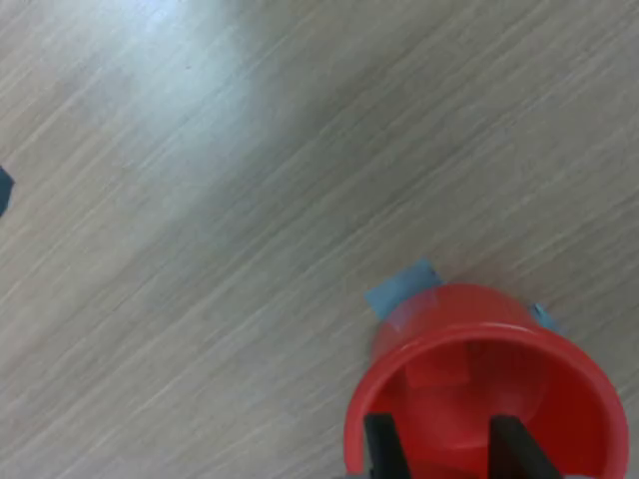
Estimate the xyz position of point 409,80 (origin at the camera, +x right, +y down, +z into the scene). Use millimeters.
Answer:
(38, -68, 257)

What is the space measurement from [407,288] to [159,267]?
0.381ft

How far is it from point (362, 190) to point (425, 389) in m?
0.097

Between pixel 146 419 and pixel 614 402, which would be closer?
pixel 614 402

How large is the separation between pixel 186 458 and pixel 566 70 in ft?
0.824

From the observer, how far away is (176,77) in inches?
10.48

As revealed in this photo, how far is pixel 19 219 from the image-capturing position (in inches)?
11.33

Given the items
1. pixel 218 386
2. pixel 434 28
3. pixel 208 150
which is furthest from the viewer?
pixel 218 386

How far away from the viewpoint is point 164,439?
12.09 inches

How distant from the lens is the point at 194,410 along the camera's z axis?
0.991ft

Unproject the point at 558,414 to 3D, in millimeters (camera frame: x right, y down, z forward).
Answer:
(100, 72, 256)

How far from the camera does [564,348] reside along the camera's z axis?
202 millimetres

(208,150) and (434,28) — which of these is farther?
(208,150)

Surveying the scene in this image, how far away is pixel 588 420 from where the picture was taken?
0.224 m

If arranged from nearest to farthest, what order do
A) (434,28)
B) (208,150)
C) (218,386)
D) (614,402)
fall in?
(614,402)
(434,28)
(208,150)
(218,386)

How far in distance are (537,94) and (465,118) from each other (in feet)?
0.098

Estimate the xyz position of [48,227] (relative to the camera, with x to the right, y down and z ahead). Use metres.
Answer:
(-0.126, -0.007, 0.287)

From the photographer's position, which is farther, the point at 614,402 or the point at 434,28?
the point at 434,28

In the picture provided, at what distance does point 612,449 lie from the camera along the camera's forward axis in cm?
20.8

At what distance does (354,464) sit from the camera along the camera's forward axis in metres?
0.220

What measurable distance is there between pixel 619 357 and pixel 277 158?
17.7cm

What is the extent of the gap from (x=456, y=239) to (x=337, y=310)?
6.3cm

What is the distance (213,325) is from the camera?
29.1cm
